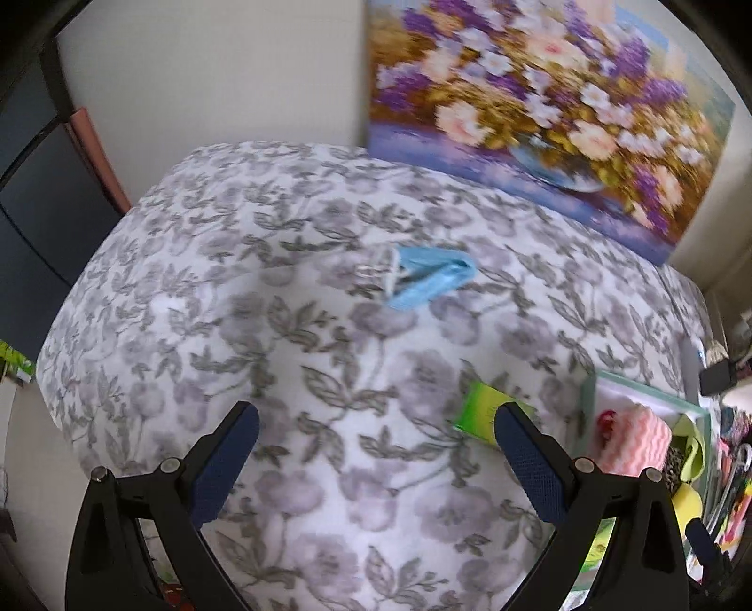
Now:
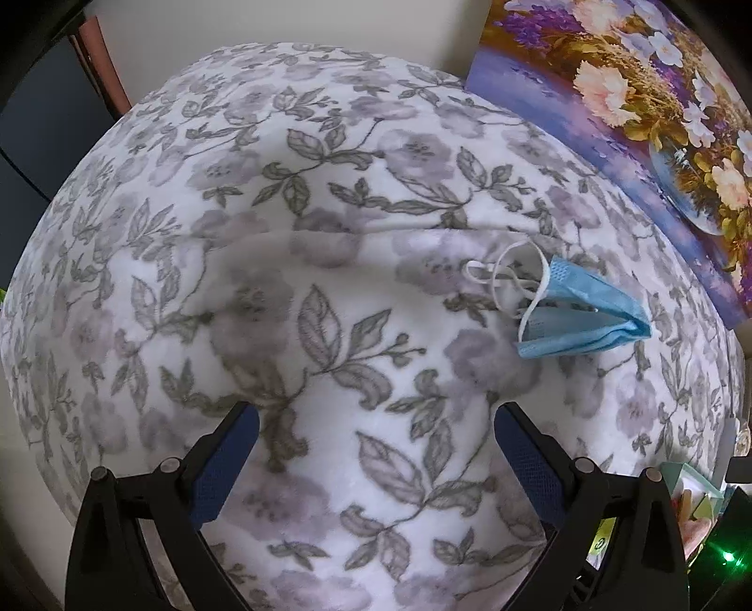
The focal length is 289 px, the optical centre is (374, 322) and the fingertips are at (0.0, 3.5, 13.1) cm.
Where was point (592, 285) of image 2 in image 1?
[423, 254]
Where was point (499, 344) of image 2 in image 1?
[383, 307]
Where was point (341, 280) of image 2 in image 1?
[289, 290]
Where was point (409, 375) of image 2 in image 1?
[328, 330]
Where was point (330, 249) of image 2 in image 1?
[281, 275]
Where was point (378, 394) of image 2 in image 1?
[311, 343]
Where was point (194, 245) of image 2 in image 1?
[207, 285]
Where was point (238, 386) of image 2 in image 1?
[236, 352]
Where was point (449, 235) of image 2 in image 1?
[346, 254]
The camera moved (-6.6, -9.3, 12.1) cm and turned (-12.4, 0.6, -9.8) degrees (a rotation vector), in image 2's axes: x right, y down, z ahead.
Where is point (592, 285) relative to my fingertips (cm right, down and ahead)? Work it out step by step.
In image 1: (423, 254)
Lens distortion: too large to triangulate
Estimated depth ≈ 13.1 cm
Right of the camera ≈ 12.6 cm
Down from the camera ≈ -2.1 cm
Offset = (right, down, depth) − fingertips = (12.6, -2.1, 13.1) − (0.0, 3.5, 13.1) = (12.6, -5.6, 0.0) cm
Is that point where the fingertips would close? no
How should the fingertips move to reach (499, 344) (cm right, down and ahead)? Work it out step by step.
In image 1: (383, 307)
Lens distortion: too large to triangulate
Estimated depth ≈ 17.3 cm
Right of the camera ≈ 8.0 cm
Down from the camera ≈ 1.4 cm
Offset = (right, down, depth) − fingertips = (8.0, 1.4, 17.3) − (0.0, 3.5, 13.1) = (8.0, -2.1, 4.2) cm
Is that point where the fingertips would close? no
